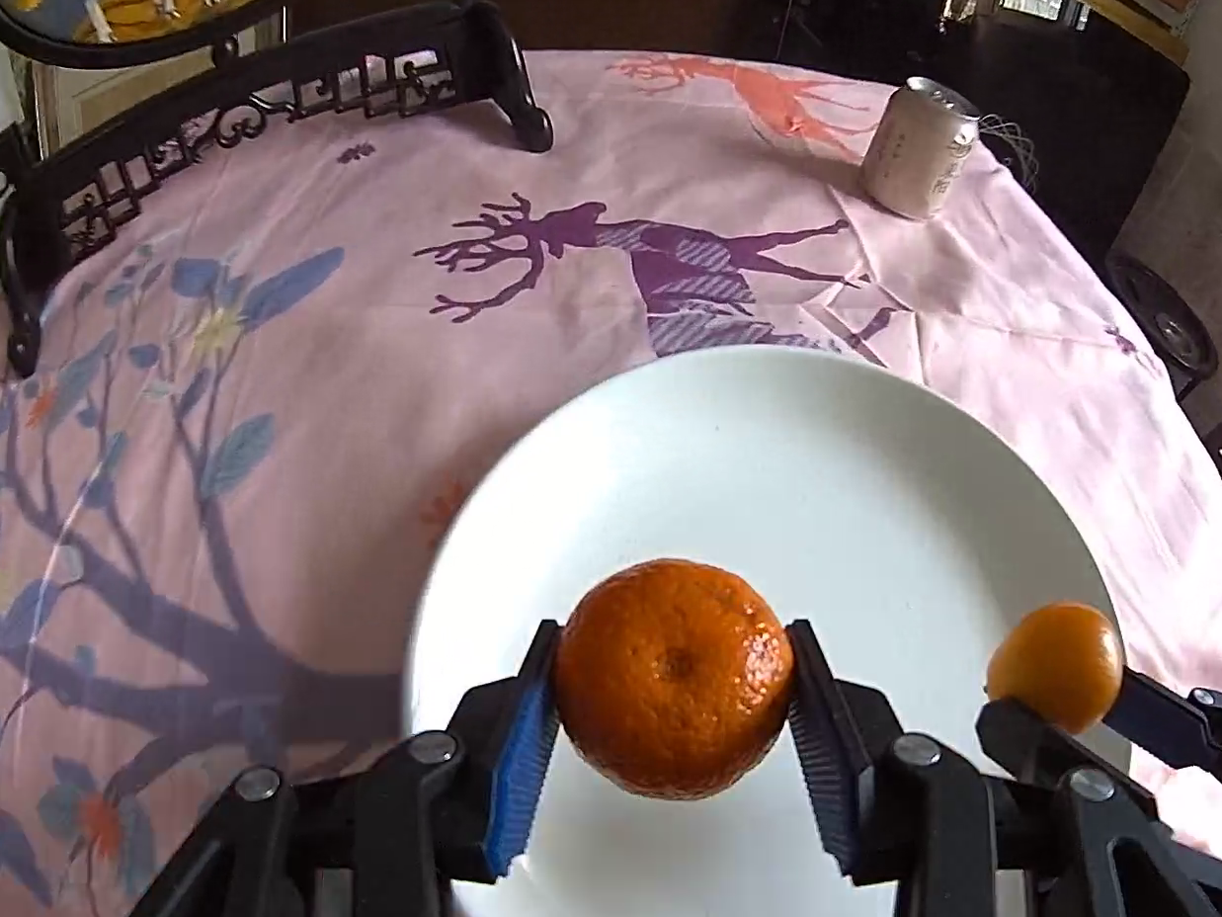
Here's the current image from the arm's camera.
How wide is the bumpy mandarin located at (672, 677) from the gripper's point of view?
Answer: 42 mm.
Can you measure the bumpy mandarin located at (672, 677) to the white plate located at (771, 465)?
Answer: 144 mm.
